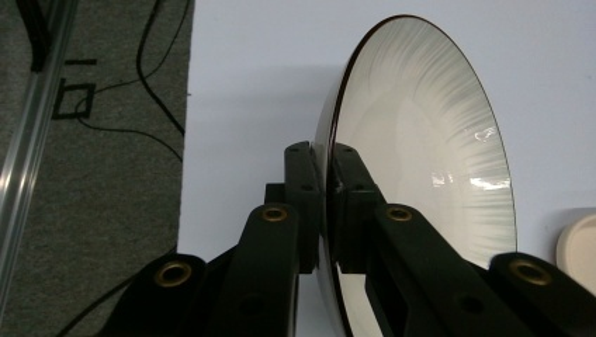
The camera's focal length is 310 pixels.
* **the surface at 502,87 camera range:** 238 mm
* **viewer distance to the surface at 42,183:** 833 mm
* **the surface at 93,62 camera depth:** 947 mm
* **deeper of the surface at 141,106 and the surface at 280,221:** the surface at 141,106
